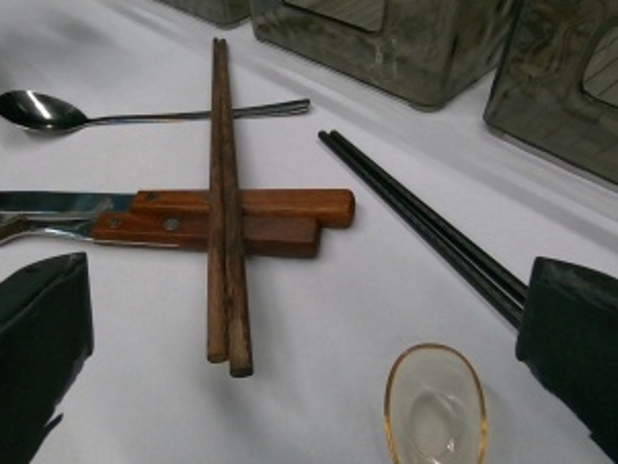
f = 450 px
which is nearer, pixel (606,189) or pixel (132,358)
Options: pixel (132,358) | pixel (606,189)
pixel (132,358)

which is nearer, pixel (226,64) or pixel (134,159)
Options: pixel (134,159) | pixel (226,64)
pixel (134,159)

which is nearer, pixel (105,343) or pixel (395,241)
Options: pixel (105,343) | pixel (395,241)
pixel (105,343)

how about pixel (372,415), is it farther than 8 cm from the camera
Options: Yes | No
Yes

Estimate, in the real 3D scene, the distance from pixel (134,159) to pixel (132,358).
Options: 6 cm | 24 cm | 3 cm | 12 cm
12 cm

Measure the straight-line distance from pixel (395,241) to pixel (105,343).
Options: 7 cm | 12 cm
12 cm

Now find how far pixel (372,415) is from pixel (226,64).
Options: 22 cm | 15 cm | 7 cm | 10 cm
22 cm

